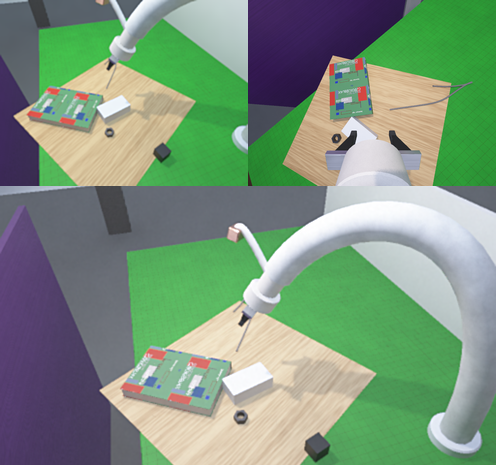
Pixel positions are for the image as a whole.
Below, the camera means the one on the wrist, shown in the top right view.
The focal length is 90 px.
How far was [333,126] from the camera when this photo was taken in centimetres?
31.9

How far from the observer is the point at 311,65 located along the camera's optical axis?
56.9 centimetres

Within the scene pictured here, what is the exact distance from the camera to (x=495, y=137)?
0.810 feet

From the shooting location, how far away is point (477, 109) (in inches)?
10.55

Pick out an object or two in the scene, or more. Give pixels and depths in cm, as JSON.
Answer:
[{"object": "block", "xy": [361, 129], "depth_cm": 27.0}, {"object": "nut", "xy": [334, 138], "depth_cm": 30.1}, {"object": "book", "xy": [349, 89], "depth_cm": 31.5}]

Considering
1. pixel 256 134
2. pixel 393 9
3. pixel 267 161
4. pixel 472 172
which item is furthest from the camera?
pixel 256 134

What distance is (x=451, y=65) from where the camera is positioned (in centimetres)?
30.9

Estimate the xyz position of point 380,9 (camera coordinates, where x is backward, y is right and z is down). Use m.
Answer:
(-0.593, 0.055, -0.550)

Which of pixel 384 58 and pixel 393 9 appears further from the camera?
pixel 393 9

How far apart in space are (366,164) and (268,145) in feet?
1.605

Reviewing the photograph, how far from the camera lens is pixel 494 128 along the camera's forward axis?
25.2cm

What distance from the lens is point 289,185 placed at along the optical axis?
29.5 centimetres

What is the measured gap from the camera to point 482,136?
0.252 metres

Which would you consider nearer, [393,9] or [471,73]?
[471,73]

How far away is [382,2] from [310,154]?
866 millimetres

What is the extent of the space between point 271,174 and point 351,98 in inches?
15.21

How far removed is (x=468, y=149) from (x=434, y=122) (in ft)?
0.336

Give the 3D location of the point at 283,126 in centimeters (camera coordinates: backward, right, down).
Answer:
(-34.7, -34.0, 13.1)
